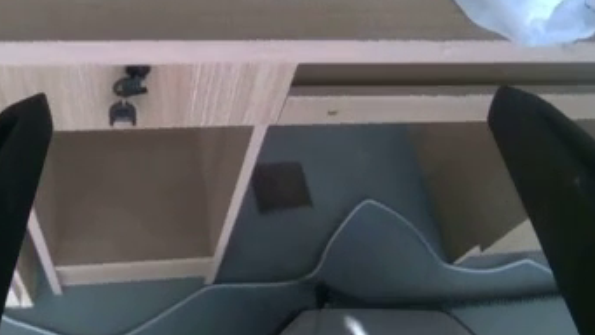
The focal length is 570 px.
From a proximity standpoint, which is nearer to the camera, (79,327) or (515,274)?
(79,327)

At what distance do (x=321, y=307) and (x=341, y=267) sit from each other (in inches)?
3.81

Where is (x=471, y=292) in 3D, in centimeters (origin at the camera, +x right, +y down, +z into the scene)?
(34.1, 24.8, 122.5)

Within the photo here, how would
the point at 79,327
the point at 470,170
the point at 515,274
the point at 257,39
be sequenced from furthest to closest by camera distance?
the point at 515,274, the point at 470,170, the point at 79,327, the point at 257,39

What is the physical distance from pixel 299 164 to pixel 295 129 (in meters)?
0.098

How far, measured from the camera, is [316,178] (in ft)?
4.140

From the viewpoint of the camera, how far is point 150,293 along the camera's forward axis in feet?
3.463

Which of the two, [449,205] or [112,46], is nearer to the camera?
[112,46]

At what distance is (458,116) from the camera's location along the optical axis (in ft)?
2.169

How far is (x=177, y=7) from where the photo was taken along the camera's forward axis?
1.517 feet

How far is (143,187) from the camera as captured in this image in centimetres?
103.8

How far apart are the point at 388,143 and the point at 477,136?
0.253 m

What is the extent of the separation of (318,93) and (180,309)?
0.631 m

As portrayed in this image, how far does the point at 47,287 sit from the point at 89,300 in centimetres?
8.3

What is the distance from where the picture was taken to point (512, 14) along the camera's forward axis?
51.5cm

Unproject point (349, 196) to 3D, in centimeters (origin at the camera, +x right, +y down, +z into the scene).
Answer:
(10.5, 6.0, 125.9)

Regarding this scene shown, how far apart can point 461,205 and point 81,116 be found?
0.854m

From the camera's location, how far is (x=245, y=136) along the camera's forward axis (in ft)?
2.231

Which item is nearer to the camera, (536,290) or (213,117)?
(213,117)

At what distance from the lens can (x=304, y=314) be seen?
3.522ft

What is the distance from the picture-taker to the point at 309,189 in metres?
1.242

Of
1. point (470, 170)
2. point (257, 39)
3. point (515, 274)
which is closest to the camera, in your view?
point (257, 39)

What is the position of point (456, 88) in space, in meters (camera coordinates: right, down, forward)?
(0.164, -0.085, 0.628)
